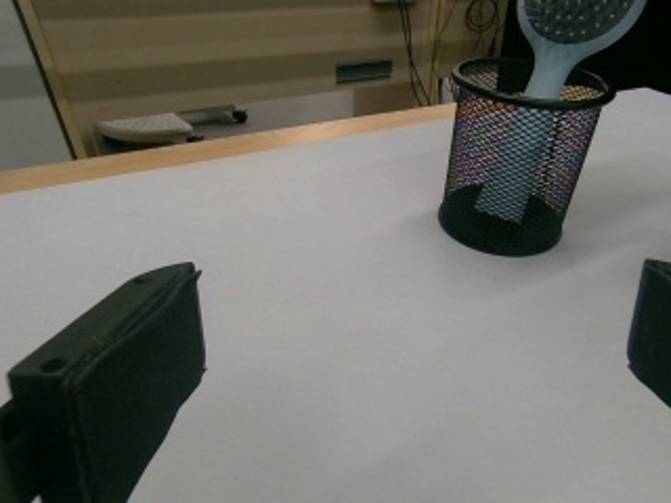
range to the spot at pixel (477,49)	1.595 metres
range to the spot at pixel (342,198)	0.337 metres
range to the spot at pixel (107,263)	0.274 metres
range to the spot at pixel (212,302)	0.245 metres
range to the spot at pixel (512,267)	0.267 metres
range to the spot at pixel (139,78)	1.283 metres
